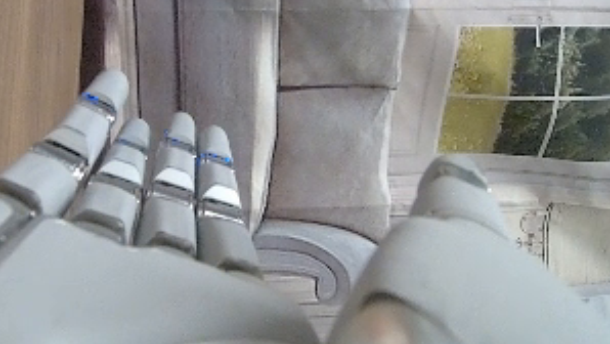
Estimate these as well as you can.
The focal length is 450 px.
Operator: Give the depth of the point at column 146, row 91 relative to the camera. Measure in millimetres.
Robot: About 506 millimetres.
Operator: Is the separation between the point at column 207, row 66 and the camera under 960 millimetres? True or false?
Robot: True.
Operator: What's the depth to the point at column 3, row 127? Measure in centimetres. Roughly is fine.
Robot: About 29 centimetres.
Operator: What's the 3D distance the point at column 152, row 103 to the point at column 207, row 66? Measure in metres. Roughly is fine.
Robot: About 0.08 metres.
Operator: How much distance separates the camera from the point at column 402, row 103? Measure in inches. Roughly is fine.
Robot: About 23 inches.
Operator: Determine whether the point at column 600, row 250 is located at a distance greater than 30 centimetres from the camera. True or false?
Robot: True.
